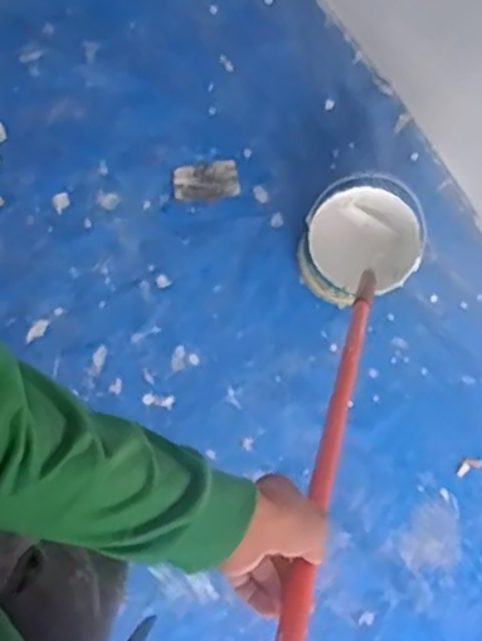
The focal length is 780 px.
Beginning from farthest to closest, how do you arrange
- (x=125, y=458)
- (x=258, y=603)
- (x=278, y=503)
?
(x=258, y=603), (x=278, y=503), (x=125, y=458)

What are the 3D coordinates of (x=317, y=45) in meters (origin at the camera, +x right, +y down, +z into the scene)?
(0.141, -0.502, 1.390)

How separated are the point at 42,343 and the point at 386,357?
588 mm

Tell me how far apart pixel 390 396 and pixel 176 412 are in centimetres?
36.1

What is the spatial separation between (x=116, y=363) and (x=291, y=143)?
19.39 inches

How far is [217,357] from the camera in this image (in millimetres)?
1350

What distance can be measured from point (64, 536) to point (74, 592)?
0.220 m

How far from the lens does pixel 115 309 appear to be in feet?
4.392

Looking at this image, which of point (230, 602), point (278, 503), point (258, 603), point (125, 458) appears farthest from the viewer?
point (230, 602)

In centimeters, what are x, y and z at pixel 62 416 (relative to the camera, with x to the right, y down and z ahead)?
(-10.1, 5.4, 44.4)

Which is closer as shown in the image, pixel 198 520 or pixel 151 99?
pixel 198 520

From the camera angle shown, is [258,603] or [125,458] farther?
[258,603]

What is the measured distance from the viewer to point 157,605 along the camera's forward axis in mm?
1296

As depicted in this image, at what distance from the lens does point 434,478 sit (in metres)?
1.337

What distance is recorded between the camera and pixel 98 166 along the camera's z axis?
1.367 m

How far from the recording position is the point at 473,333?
1.358 m

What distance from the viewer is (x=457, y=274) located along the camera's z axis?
1.369m

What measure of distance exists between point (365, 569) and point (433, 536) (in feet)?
0.410

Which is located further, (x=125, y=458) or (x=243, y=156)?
(x=243, y=156)

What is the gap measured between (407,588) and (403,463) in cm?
19.6

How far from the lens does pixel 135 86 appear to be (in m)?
1.391

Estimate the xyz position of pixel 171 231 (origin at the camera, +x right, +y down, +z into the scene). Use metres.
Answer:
(-0.121, -0.155, 1.356)

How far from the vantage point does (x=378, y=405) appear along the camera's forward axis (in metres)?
1.339
